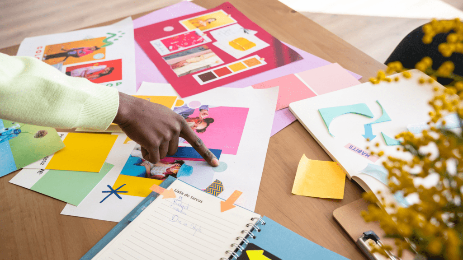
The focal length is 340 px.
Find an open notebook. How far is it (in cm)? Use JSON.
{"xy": [201, 233], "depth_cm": 37.9}
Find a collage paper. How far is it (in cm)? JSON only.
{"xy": [191, 169], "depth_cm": 45.8}
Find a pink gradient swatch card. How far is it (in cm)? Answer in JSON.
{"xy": [309, 84], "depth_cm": 59.3}
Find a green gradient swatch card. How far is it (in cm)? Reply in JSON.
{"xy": [60, 183], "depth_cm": 45.0}
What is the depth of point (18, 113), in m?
0.394
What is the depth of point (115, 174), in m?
0.459
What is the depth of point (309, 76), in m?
0.609
